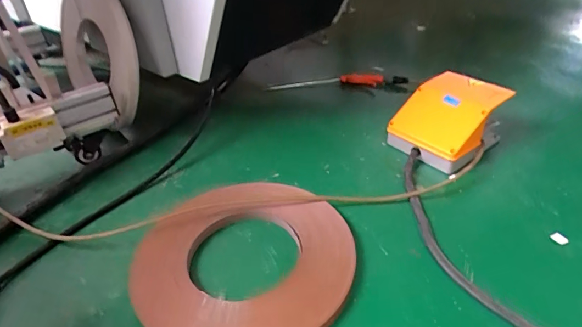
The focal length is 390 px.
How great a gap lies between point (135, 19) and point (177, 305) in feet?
2.18

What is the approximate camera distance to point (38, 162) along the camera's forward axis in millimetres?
966

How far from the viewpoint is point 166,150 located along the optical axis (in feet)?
3.21

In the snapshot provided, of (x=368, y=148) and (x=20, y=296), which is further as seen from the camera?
(x=368, y=148)

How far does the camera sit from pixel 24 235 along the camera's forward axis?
0.76 metres

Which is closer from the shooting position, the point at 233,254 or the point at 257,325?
the point at 257,325

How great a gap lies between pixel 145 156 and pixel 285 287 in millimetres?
556

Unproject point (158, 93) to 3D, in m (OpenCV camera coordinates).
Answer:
(-0.450, -0.238, 1.319)

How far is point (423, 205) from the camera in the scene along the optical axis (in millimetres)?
797

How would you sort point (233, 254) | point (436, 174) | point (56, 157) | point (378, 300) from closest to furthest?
1. point (378, 300)
2. point (233, 254)
3. point (436, 174)
4. point (56, 157)

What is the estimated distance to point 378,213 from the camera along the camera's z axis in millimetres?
771

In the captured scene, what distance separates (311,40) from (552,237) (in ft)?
3.10

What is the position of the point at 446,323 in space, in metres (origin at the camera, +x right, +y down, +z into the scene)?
(0.227, 0.234, 0.565)

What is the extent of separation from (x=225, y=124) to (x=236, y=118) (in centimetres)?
6.3

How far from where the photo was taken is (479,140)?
34.46 inches

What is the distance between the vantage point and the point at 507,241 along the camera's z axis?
0.72m

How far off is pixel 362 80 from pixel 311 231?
2.293 feet

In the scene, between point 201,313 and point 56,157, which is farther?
point 56,157

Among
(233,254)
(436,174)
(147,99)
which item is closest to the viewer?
(233,254)

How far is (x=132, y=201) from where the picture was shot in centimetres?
86.2

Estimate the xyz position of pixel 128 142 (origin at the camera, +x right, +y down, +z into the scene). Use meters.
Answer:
(-0.434, -0.055, 1.032)

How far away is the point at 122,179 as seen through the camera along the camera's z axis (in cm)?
92.4

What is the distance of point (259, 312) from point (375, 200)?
1.079 feet
